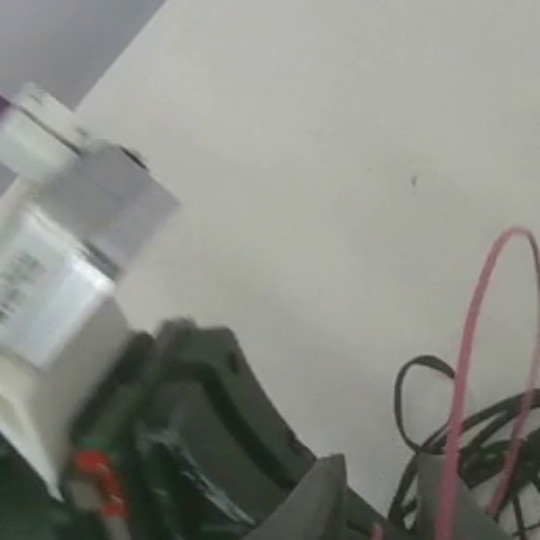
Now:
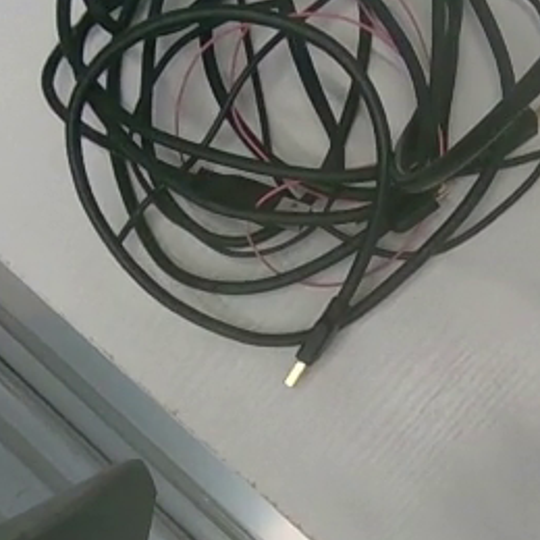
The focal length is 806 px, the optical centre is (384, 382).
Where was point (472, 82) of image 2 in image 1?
out of view
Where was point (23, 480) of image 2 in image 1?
out of view
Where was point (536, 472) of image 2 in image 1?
out of view
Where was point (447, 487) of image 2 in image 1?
out of view
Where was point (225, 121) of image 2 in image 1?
out of view
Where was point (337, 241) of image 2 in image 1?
out of view
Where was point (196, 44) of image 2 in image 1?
out of view
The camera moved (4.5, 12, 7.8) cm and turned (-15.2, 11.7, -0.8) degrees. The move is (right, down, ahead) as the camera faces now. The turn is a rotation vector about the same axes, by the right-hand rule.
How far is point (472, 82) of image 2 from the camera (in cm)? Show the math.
Match in image 1: out of view, so can't triangulate
Depth by eye ≈ 33.0 cm
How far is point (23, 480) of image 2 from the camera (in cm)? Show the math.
Match in image 1: out of view, so can't triangulate
Depth by eye ≈ 33.9 cm
